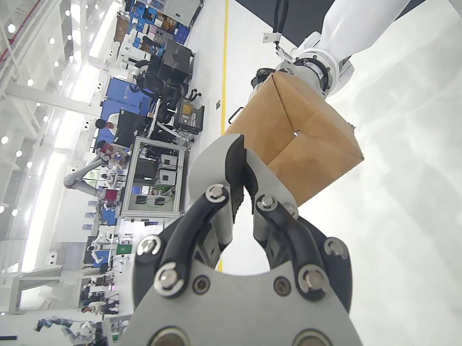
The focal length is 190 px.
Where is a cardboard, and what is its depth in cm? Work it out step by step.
Position in the image: (307, 160)
Edge pixels: (254, 95), (337, 178)
Size in the image = √((337 - 254)² + (178 - 95)²) = 117 px
True size ≈ 8.7 cm
Depth = focal length × true size / size in the image = 190 × 8.7 / 117 = 14.1 cm
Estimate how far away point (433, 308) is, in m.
0.296
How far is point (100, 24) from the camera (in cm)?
672.0
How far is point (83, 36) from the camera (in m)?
6.667
